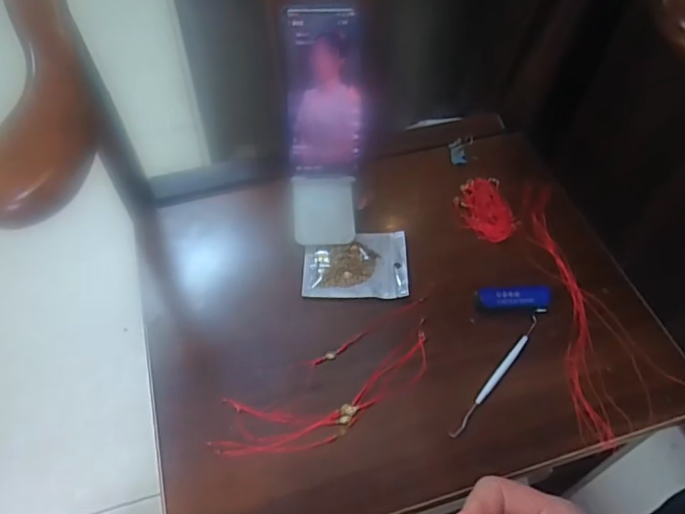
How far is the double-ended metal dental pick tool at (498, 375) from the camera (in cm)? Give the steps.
Edge pixels: (536, 320), (453, 438)
Real size across the view ≈ 13.2 cm
Apparent size = sqrt((536 - 453)^2 + (438 - 320)^2) = 144 px
Focal length ≈ 540 px
Depth = focal length * real size / apparent size = 540 * 13.2 / 144 = 49.5 cm
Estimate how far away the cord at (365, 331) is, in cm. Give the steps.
Edge pixels: (311, 366), (428, 296)
Real size across the view ≈ 13.1 cm
Apparent size = sqrt((428 - 311)^2 + (366 - 296)^2) = 136 px
Depth = focal length * real size / apparent size = 540 * 13.1 / 136 = 52.0 cm
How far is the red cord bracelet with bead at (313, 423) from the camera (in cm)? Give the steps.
Edge pixels: (209, 446), (426, 364)
Real size across the view ≈ 20.5 cm
Apparent size = sqrt((426 - 209)^2 + (446 - 364)^2) = 232 px
Depth = focal length * real size / apparent size = 540 * 20.5 / 232 = 47.7 cm
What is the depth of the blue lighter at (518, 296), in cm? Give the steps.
Edge pixels: (476, 298), (551, 297)
Real size across the view ≈ 7.4 cm
Apparent size = sqrt((551 - 476)^2 + (298 - 297)^2) = 75 px
Depth = focal length * real size / apparent size = 540 * 7.4 / 75 = 53.3 cm
